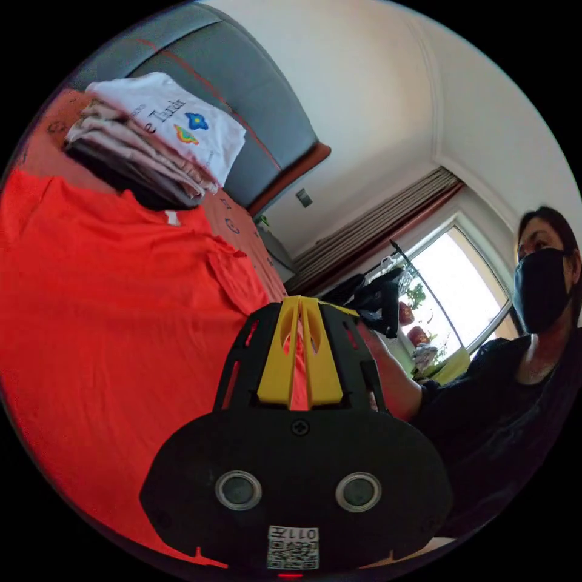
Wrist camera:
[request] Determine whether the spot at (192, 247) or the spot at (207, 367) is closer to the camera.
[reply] The spot at (207, 367).
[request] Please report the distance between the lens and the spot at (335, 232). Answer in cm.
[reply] 134.7 centimeters.
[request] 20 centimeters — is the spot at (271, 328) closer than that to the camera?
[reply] Yep.
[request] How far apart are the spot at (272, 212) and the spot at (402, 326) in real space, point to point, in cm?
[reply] 130.7 centimeters.
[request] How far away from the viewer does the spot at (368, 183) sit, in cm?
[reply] 110.1 centimeters.
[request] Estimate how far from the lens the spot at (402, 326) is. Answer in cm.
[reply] 119.4 centimeters.
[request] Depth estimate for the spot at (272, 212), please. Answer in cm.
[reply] 108.1 centimeters.
